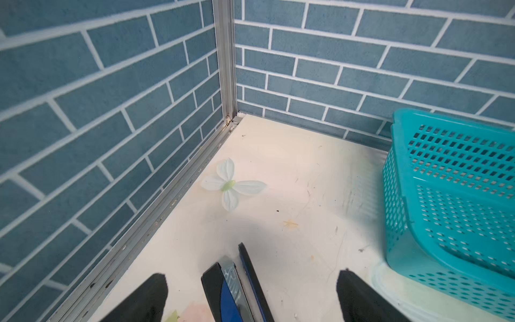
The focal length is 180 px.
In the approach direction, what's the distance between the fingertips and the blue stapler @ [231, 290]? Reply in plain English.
Measured along the approach axis, the fingertips are short of the blue stapler @ [231, 290] by 7.1 cm.
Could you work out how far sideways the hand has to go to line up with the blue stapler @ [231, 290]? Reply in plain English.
Measured left/right from the fingertips, the blue stapler @ [231, 290] sits 2.4 cm left.
